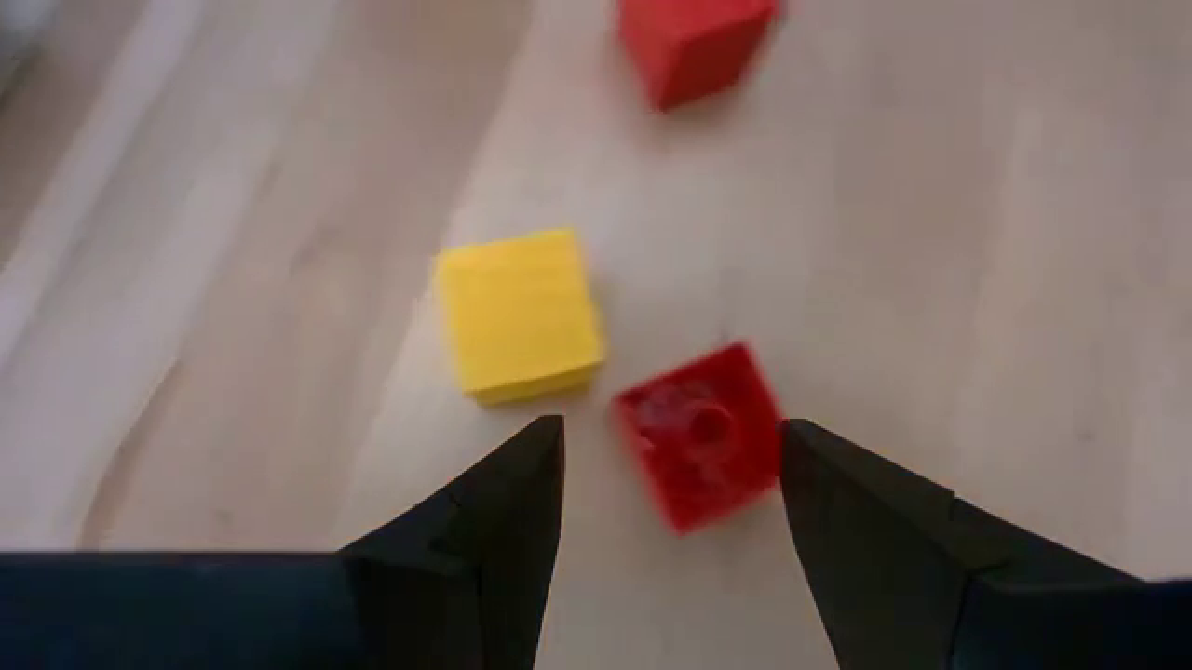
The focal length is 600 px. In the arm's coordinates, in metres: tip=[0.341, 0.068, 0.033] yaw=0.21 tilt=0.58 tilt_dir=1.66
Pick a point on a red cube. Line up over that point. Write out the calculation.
Red cube: pixel (703, 434)
Where the gripper would land: (644, 450)
Error right in the image ≈ 0.013 m
Error up in the image ≈ 0.003 m
Image right, in the arm's axes = (cos(yaw), sin(yaw)) = (cos(0.21), sin(0.21)) = (0.978, 0.208)
Image up, in the arm's axes = (-sin(yaw), cos(yaw)) = (-0.208, 0.978)
Move = error right * image right + error up * image up = 0.013 * (0.978, 0.208) + 0.003 * (-0.208, 0.978) = (0.012, 0.006) m
New position = tip + move = (0.341, 0.068) + (0.012, 0.006) = (0.353, 0.074) m
Length of the move = sqrt(0.012^2 + 0.006^2) = 0.013 m
Lined up already (within 0.02 m)? 0.013 < 0.02, so yes
